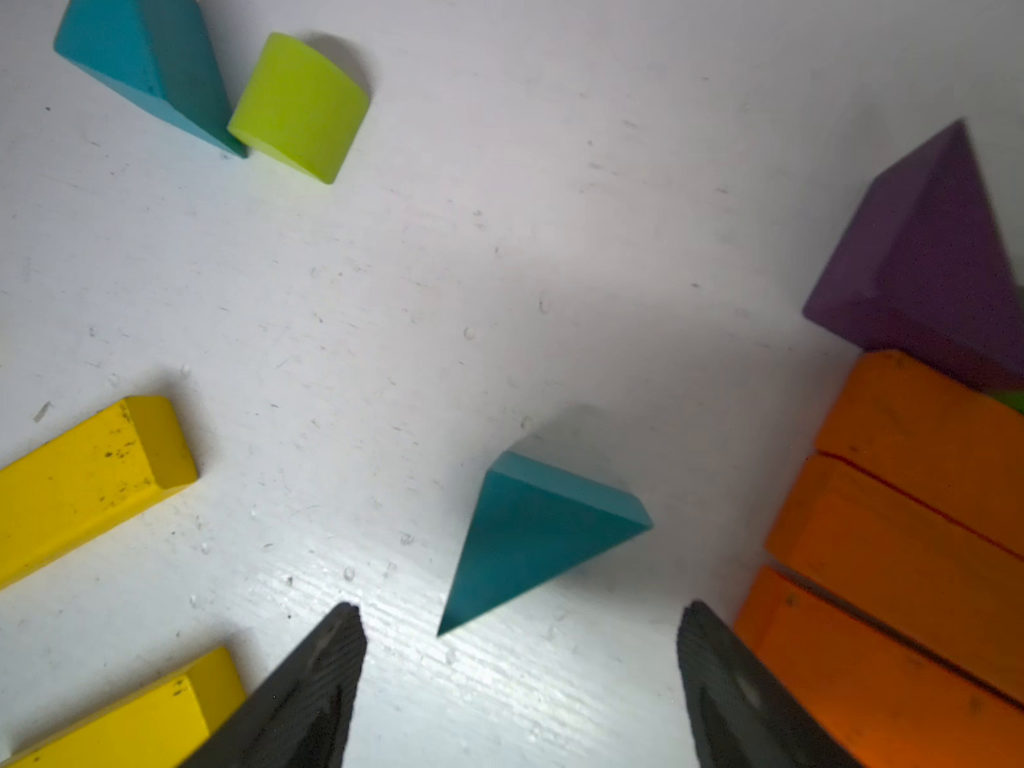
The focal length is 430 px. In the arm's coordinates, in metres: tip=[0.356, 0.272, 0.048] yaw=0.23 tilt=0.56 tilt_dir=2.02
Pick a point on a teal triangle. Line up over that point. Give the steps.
Teal triangle: pixel (552, 518)
Where the gripper would land: (527, 610)
Offset right in the picture: about 0.006 m
Offset up in the picture: about 0.020 m
Picture right, in the arm's axes = (cos(yaw), sin(yaw)) = (cos(0.23), sin(0.23)) = (0.974, 0.228)
Picture up, in the arm's axes = (-sin(yaw), cos(yaw)) = (-0.228, 0.974)
Move = offset right * picture right + offset up * picture up = 0.006 * (0.974, 0.228) + 0.020 * (-0.228, 0.974) = (0.001, 0.021) m
Target = tip + move = (0.356, 0.272) + (0.001, 0.021) = (0.357, 0.293) m
Distance to move = sqrt(0.001^2 + 0.021^2) = 0.021 m
Lined up already (within 0.02 m)? 0.021 >= 0.02, so no
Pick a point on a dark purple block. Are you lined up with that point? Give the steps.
Dark purple block: pixel (914, 289)
Where the gripper would land: (527, 610)
Offset right in the picture: about 0.089 m
Offset up in the picture: about 0.069 m
Picture right, in the arm's axes = (cos(yaw), sin(yaw)) = (cos(0.23), sin(0.23)) = (0.974, 0.228)
Picture up, in the arm's axes = (-sin(yaw), cos(yaw)) = (-0.228, 0.974)
Move = offset right * picture right + offset up * picture up = 0.089 * (0.974, 0.228) + 0.069 * (-0.228, 0.974) = (0.071, 0.087) m
Target = tip + move = (0.356, 0.272) + (0.071, 0.087) = (0.427, 0.359) m
Distance to move = sqrt(0.071^2 + 0.087^2) = 0.112 m
Lined up (within 0.02 m)? 0.112 >= 0.02, so no
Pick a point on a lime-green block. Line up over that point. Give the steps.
Lime-green block: pixel (300, 113)
Where the gripper would land: (527, 610)
Offset right in the picture: about -0.067 m
Offset up in the picture: about 0.125 m
Picture right, in the arm's axes = (cos(yaw), sin(yaw)) = (cos(0.23), sin(0.23)) = (0.974, 0.228)
Picture up, in the arm's axes = (-sin(yaw), cos(yaw)) = (-0.228, 0.974)
Move = offset right * picture right + offset up * picture up = -0.067 * (0.974, 0.228) + 0.125 * (-0.228, 0.974) = (-0.094, 0.106) m
Target = tip + move = (0.356, 0.272) + (-0.094, 0.106) = (0.262, 0.378) m
Distance to move = sqrt((-0.094)^2 + 0.106^2) = 0.142 m
Lined up already (within 0.02 m)? 0.142 >= 0.02, so no
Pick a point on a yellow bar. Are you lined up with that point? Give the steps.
Yellow bar: pixel (116, 465)
Where the gripper would land: (527, 610)
Offset right in the picture: about -0.125 m
Offset up in the picture: about 0.028 m
Picture right, in the arm's axes = (cos(yaw), sin(yaw)) = (cos(0.23), sin(0.23)) = (0.974, 0.228)
Picture up, in the arm's axes = (-sin(yaw), cos(yaw)) = (-0.228, 0.974)
Move = offset right * picture right + offset up * picture up = -0.125 * (0.974, 0.228) + 0.028 * (-0.228, 0.974) = (-0.128, -0.001) m
Target = tip + move = (0.356, 0.272) + (-0.128, -0.001) = (0.228, 0.271) m
Distance to move = sqrt((-0.128)^2 + (-0.001)^2) = 0.128 m
Lined up (within 0.02 m)? 0.128 >= 0.02, so no
